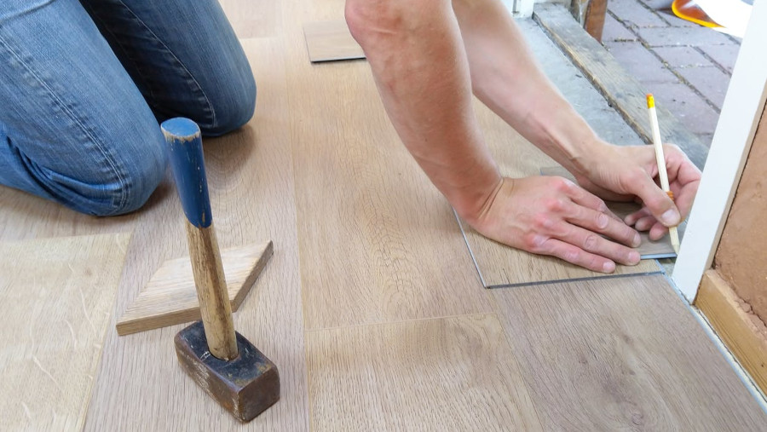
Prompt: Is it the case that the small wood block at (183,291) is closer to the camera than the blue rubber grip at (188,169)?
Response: No

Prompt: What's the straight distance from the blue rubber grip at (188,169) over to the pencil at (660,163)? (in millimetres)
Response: 525 millimetres

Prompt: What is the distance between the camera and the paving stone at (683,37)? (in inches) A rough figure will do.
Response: 72 inches

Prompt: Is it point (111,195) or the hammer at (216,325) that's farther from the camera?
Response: Point (111,195)

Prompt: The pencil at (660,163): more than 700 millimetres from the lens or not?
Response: Yes

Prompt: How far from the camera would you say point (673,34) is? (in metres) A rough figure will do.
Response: 1.85 metres

